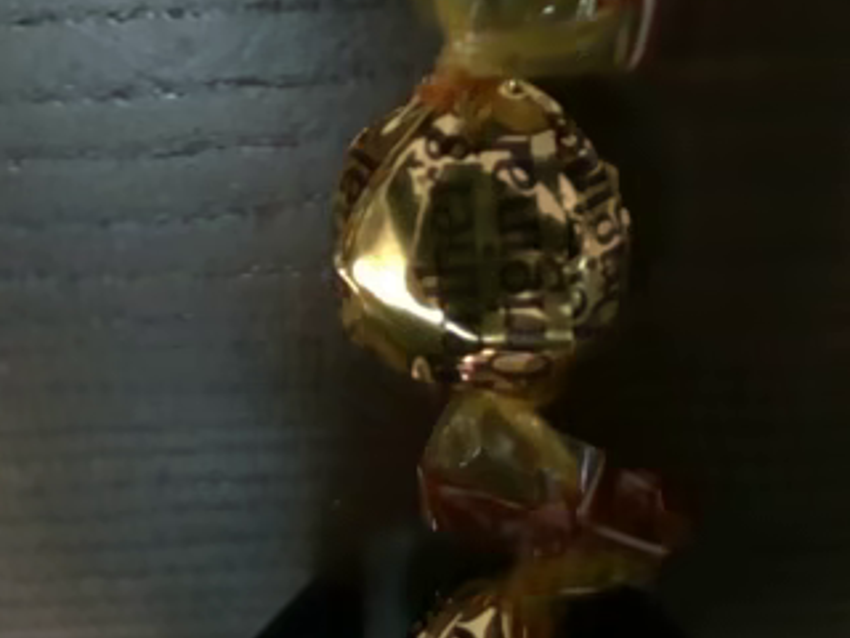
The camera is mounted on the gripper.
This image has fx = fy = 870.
distance from camera to the resting gold-foil candy seen at <482, 213>? (Unit: cm) Answer in JSON. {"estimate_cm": 6.3}
How about the resting gold-foil candy seen at <482, 213>, does it exceed 0.9 centimeters across? Answer in JSON. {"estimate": true}
